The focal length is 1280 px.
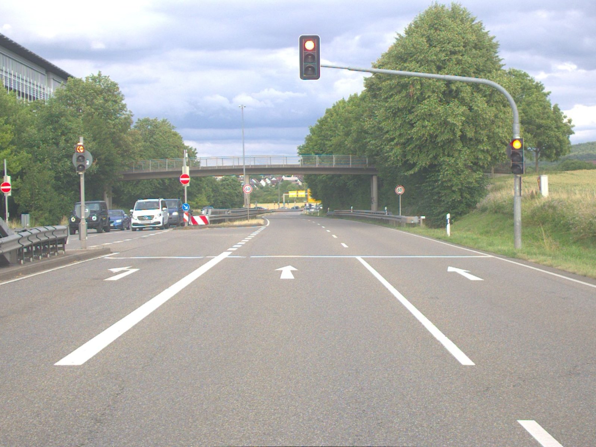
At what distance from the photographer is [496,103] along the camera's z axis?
75.3 meters

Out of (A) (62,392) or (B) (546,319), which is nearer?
(A) (62,392)

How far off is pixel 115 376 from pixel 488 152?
6605 cm

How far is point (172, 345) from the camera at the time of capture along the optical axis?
13261mm

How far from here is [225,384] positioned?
10423 mm

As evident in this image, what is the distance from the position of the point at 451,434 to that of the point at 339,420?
875 mm

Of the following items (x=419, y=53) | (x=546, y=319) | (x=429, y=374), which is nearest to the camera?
(x=429, y=374)

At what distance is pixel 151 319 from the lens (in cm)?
1599

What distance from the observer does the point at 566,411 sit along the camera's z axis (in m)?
9.27

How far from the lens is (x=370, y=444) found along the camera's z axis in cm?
801

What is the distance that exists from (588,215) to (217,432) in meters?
38.2

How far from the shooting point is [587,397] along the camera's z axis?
10.1 meters

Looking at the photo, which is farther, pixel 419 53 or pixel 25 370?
pixel 419 53

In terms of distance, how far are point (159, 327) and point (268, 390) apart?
16.5 ft

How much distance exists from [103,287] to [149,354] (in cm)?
961

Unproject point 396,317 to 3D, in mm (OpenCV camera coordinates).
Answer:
(1266, 1204, 16406)

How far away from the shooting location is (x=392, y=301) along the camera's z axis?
62.7ft

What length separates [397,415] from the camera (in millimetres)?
8899

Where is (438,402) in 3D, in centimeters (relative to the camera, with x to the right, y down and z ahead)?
(107, 134, 964)

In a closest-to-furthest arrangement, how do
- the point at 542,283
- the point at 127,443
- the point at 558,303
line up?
the point at 127,443, the point at 558,303, the point at 542,283

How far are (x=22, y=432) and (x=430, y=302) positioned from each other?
11.1 metres

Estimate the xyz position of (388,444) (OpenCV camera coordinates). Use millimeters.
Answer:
(570, 1383, 8027)

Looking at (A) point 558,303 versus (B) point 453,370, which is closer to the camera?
(B) point 453,370
